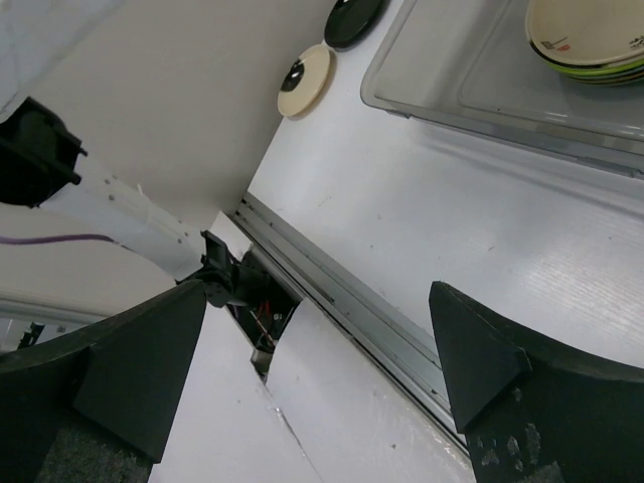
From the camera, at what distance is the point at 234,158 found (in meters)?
0.855

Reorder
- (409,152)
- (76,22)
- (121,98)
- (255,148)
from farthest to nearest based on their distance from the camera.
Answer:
(255,148), (121,98), (409,152), (76,22)

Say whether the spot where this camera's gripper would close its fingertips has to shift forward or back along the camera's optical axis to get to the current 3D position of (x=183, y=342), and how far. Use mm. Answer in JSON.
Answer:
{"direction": "back", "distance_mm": 20}

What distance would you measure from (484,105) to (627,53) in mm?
150

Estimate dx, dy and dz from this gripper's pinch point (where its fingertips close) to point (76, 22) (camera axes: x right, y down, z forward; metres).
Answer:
(-0.185, -0.181, 0.144)

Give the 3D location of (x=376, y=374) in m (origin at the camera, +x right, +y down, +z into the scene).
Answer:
(0.050, 0.148, 0.430)

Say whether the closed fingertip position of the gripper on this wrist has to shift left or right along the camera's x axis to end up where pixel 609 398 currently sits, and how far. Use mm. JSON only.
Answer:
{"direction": "right", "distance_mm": 44}

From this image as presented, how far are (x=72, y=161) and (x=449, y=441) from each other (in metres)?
0.465

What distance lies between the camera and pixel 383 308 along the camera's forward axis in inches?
18.41

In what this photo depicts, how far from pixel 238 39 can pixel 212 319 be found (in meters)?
0.551

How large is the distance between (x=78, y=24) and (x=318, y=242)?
0.388 m

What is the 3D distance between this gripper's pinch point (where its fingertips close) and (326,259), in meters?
0.425

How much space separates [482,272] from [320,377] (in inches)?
9.46

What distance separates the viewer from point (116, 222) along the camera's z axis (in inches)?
17.34

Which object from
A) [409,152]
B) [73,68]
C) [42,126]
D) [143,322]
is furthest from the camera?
[73,68]

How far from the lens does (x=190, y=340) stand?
0.444ft

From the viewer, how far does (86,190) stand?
0.403 meters

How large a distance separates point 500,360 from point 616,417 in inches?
1.39

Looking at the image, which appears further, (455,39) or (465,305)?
(455,39)

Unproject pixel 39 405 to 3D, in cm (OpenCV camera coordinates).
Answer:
(-4.9, 2.8, 6.6)

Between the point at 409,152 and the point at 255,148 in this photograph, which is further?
the point at 255,148

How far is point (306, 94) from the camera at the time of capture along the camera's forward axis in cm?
75.1

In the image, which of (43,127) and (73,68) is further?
(73,68)

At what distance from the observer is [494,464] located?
90 mm

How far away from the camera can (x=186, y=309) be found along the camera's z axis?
0.130 meters

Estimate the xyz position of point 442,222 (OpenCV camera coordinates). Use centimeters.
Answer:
(12.5, -1.8, 44.2)

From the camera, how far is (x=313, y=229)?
619mm
